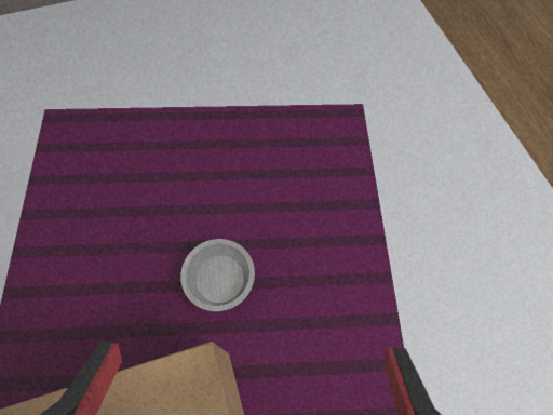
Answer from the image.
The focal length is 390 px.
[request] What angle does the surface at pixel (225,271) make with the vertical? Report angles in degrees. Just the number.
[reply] 90
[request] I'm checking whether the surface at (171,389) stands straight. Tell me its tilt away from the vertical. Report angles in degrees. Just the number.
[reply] 90
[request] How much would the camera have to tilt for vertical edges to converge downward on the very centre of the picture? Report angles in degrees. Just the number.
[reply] 24
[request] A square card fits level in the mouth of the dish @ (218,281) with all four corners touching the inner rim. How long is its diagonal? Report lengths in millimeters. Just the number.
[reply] 57
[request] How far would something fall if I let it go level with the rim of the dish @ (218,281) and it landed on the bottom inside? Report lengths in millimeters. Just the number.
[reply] 19
